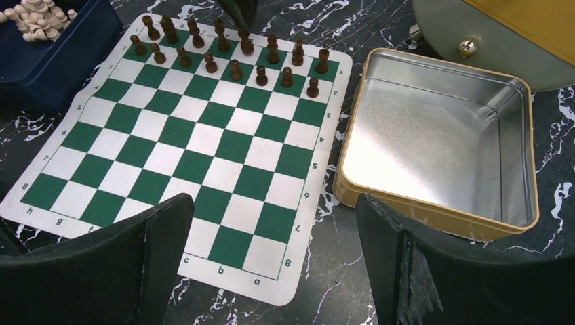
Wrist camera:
what sideways move puts the gripper in line with the blue case at pixel <47, 67>?
Answer: Probably 27.0 cm left.
what sideways move puts the gripper in line with the green-and-white checkered board at pixel <170, 130>?
Answer: Probably 13.3 cm left.
How far does the arm still need to advance before the fingertips are even with the green-and-white checkered board at pixel <170, 130>?
Answer: I'd say 18.2 cm.
